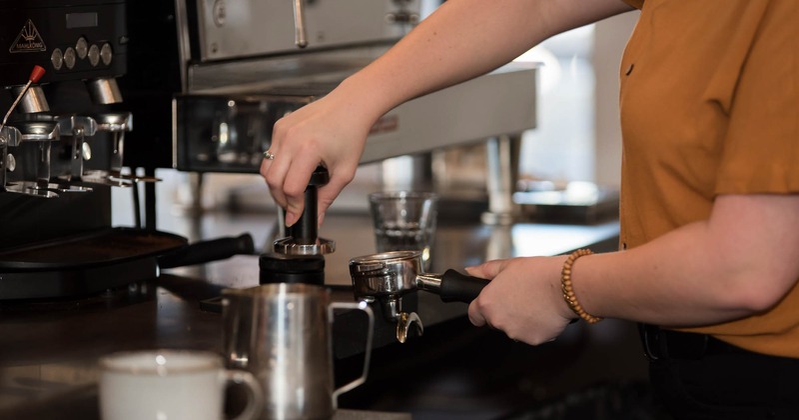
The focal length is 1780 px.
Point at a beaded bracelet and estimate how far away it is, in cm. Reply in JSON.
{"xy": [569, 287], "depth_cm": 154.3}
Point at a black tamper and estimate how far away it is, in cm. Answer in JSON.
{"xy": [300, 244], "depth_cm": 170.6}
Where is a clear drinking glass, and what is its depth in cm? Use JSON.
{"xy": [404, 221], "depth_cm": 214.5}
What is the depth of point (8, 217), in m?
1.821
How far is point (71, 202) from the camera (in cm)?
191.2
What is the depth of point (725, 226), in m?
1.443
